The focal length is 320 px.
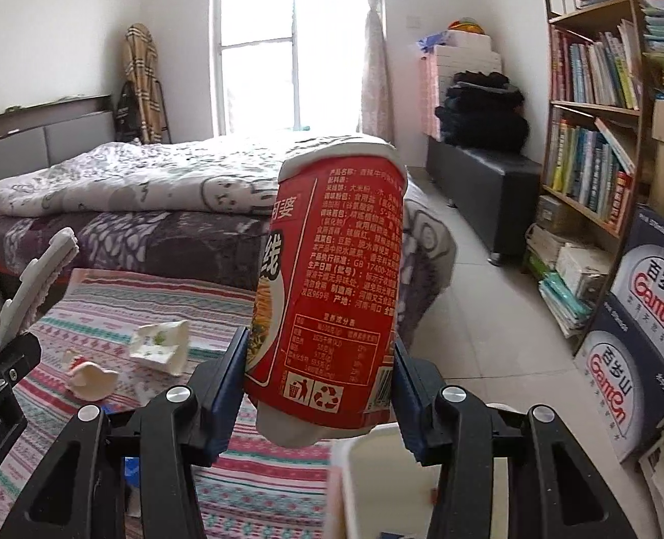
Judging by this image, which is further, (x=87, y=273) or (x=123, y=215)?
(x=123, y=215)

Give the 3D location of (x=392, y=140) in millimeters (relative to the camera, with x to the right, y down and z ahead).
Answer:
(473, -990, 2249)

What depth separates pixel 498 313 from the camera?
2.906ft

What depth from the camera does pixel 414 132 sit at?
2.220 metres

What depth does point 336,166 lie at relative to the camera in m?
0.095

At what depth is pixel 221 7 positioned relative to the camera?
1874mm

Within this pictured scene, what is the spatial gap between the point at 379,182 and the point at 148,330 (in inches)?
16.36

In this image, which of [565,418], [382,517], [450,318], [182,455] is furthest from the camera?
[450,318]

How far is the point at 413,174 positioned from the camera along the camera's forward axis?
2.295 meters

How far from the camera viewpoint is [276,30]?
1991 mm

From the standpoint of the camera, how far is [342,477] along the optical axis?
0.848 ft

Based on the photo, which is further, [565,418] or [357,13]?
[357,13]

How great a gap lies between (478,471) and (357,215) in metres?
0.075

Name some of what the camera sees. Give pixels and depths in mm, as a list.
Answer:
- red instant rice-noodle cup (328, 281): 89 mm
- white bin (369, 500): 275 mm

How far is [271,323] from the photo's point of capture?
0.313ft

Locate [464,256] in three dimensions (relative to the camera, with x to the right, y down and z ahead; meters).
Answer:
(0.547, -0.050, 1.219)

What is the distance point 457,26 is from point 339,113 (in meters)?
1.186

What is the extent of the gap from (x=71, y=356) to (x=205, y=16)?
2834 mm
